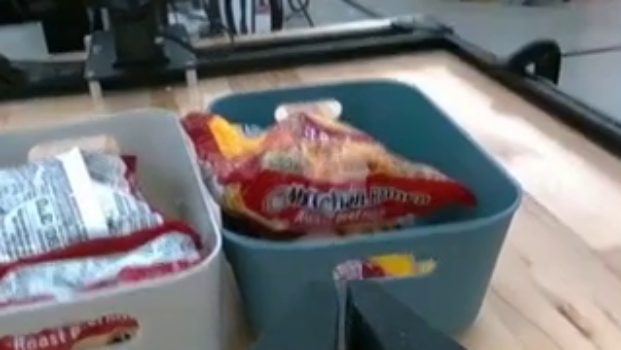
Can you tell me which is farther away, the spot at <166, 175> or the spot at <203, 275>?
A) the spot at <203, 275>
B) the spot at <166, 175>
B
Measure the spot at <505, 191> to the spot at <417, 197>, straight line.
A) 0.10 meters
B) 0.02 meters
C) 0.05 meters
C
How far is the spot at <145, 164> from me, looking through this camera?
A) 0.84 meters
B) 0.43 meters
B
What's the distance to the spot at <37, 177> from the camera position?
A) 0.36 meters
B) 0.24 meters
A
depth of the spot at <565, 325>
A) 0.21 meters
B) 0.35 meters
B
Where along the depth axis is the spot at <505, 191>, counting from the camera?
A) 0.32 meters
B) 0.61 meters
A
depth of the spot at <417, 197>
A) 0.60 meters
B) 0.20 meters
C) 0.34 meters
C
